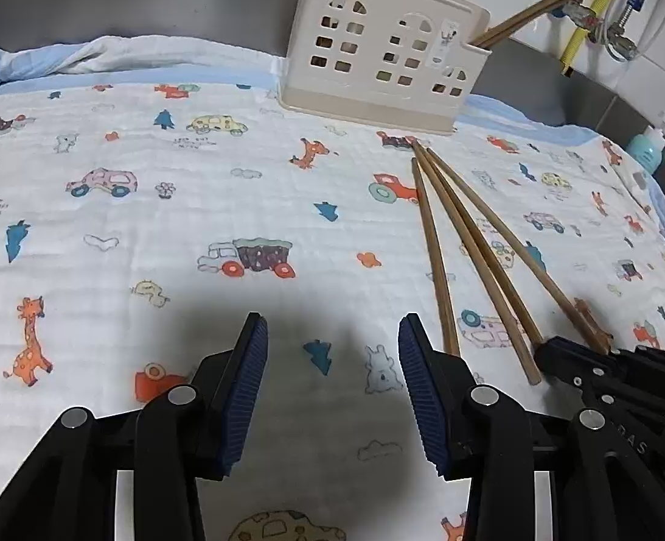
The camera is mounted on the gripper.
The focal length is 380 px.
### Checking: how far is the spot at (508,136) from my camera right now (centimetres)? Roughly is fine. Tell me briefly.
Approximately 44 cm.

### Who's farther from the camera here, the spot at (438,368) or the printed cloth near (98,224)? Tell me briefly.
Farther: the printed cloth near (98,224)

### Is the spot at (114,176) farther from the camera than the spot at (223,137), or is it the other way around? Tell me briefly.
The spot at (223,137), I'd say.

### Tell me how far into the scene the cartoon-print cloth near (146,224) sits, measured from the camera. Give it in centimetres. Roughly is fine. Tell me briefly.
20 cm, roughly.

### Are the camera and the spot at (52,197) less than 9 cm apart? Yes or no?
No.

### Distance, the printed cloth near (98,224) to the cartoon-print cloth near (146,224) (centimetres)? Roughly is fine. Answer in a sentence.
They're about 3 cm apart.

### Find which of the spot at (193,278) and the spot at (185,175) lies farther from the camera. Answer in a sentence.
The farther one is the spot at (185,175).

